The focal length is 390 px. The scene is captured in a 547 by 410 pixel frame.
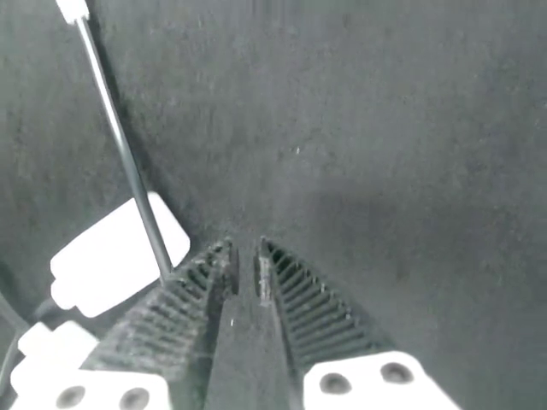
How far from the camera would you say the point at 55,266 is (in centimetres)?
15.3

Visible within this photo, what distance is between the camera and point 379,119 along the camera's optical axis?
0.558 ft

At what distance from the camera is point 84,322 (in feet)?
0.559

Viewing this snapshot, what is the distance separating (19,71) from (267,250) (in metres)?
0.135

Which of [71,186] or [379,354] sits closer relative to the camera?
[379,354]

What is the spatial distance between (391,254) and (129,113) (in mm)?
131

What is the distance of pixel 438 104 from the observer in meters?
0.170

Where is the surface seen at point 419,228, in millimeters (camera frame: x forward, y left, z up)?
(173, -67, -13)

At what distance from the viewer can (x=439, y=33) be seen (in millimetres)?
169

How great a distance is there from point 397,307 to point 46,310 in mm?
154

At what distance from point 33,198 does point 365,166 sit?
0.145m

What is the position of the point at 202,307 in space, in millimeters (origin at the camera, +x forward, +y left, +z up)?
(96, 16, -27)

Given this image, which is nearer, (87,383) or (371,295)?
(87,383)

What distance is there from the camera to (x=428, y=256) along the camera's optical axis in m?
0.174

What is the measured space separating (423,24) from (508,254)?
4.27 inches

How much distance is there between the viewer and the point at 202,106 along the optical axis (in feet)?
0.553

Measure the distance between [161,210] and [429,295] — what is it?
0.405 ft

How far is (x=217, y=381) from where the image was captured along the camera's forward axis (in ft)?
0.574

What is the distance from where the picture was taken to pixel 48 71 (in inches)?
6.57

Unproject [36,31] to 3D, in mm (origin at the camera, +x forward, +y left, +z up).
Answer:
(166, 99, 72)

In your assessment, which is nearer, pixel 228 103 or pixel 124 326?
pixel 124 326
